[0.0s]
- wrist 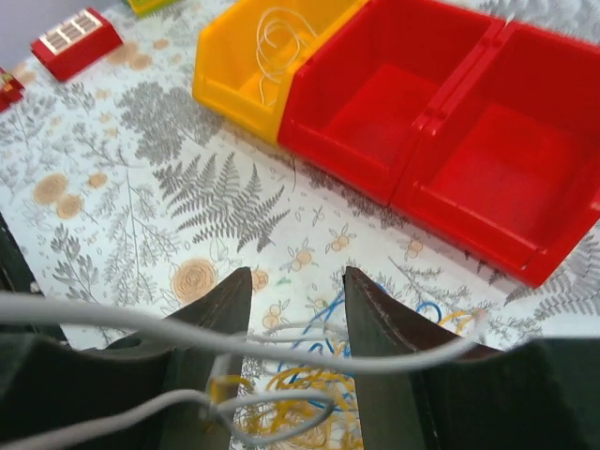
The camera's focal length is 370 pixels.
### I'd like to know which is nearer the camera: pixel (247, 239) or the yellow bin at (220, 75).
Pixel (247, 239).

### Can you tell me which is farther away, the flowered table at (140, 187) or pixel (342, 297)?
The flowered table at (140, 187).

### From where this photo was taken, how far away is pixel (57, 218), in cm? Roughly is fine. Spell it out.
Thirty-eight centimetres.

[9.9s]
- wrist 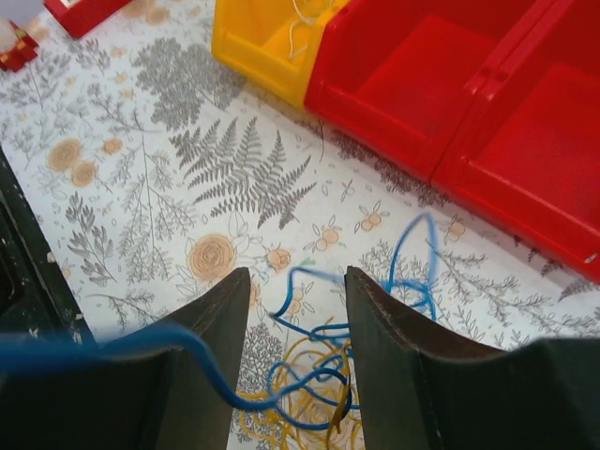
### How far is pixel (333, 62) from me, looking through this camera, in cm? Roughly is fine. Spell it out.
Twenty-eight centimetres.

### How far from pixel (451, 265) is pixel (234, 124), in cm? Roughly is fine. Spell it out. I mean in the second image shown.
Twenty-three centimetres.

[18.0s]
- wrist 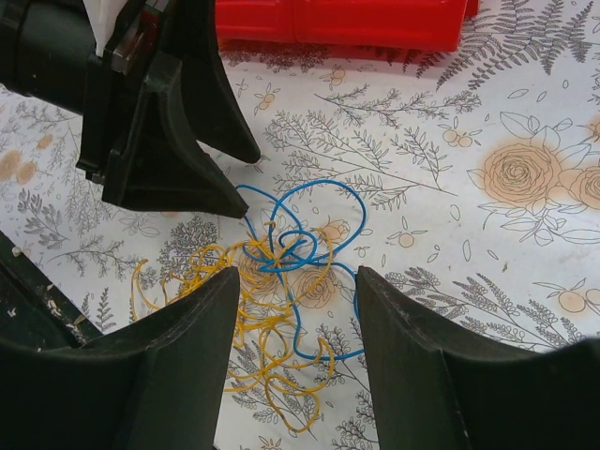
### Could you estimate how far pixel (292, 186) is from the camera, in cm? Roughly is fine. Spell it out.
Twenty-seven centimetres.

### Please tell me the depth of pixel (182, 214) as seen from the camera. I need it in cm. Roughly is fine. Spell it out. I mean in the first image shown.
Thirty-six centimetres.

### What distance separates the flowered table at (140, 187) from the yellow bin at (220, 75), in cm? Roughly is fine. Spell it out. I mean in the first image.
Fifteen centimetres.

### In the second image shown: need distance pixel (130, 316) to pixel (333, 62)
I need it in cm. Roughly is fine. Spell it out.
Twenty-six centimetres.

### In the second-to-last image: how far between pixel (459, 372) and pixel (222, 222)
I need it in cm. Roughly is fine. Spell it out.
Twenty-eight centimetres.

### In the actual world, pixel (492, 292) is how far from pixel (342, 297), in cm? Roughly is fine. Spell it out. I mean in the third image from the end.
Eleven centimetres.

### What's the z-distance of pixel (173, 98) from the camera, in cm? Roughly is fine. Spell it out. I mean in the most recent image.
Sixteen centimetres.

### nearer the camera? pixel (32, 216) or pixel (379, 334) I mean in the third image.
Pixel (379, 334).

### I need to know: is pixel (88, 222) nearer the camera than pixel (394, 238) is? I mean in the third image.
No.

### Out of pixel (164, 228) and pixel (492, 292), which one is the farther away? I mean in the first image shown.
Pixel (164, 228).

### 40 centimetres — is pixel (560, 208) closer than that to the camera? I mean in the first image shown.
Yes.

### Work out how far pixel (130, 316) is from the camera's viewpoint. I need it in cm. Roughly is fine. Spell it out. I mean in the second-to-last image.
Twenty-nine centimetres.

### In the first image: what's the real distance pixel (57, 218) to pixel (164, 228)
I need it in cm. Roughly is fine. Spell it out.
Twelve centimetres.

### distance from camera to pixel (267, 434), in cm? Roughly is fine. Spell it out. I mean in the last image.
Twenty-one centimetres.

